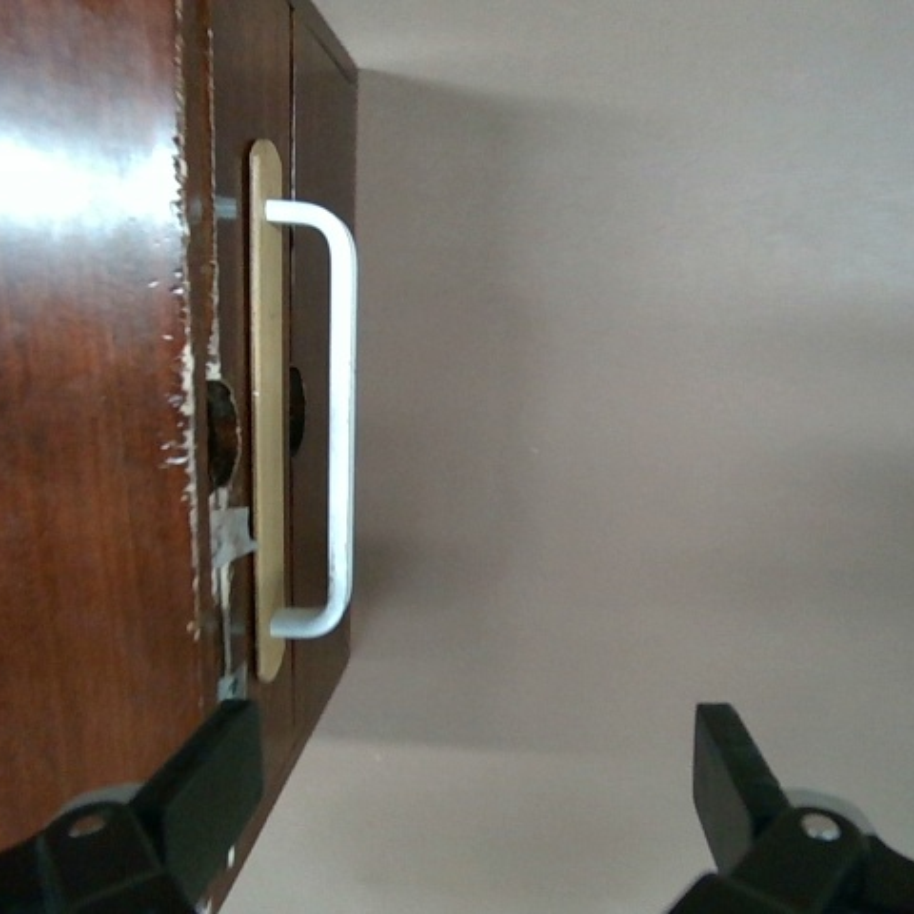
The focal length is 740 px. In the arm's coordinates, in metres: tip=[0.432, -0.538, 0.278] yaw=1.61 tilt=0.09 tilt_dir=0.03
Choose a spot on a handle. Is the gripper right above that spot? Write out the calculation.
Handle: pixel (337, 417)
Spot straight below the gripper: (507, 486)
Error right in the picture: about -0.060 m
Error up in the picture: about 0.060 m
Picture right, in the arm's axes = (cos(yaw), sin(yaw)) = (cos(1.61), sin(1.61)) = (-0.039, 0.999)
Picture up, in the arm's axes = (-sin(yaw), cos(yaw)) = (-0.999, -0.039)
Move = error right * picture right + error up * picture up = -0.060 * (-0.039, 0.999) + 0.060 * (-0.999, -0.039) = (-0.058, -0.062) m
New position = tip + move = (0.432, -0.538) + (-0.058, -0.062) = (0.374, -0.600) m
Length of the move = sqrt((-0.058)^2 + (-0.062)^2) = 0.085 m
Lined up (within 0.02 m)? 0.085 >= 0.02, so no
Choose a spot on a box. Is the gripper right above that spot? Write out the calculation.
Box: pixel (40, 379)
Spot straight below the gripper: (507, 486)
Error right in the picture: about -0.133 m
Error up in the picture: about 0.079 m
Picture right, in the arm's axes = (cos(yaw), sin(yaw)) = (cos(1.61), sin(1.61)) = (-0.039, 0.999)
Picture up, in the arm's axes = (-sin(yaw), cos(yaw)) = (-0.999, -0.039)
Move = error right * picture right + error up * picture up = -0.133 * (-0.039, 0.999) + 0.079 * (-0.999, -0.039) = (-0.074, -0.136) m
New position = tip + move = (0.432, -0.538) + (-0.074, -0.136) = (0.358, -0.674) m
Length of the move = sqrt((-0.074)^2 + (-0.136)^2) = 0.155 m
Lined up (within 0.02 m)? 0.155 >= 0.02, so no
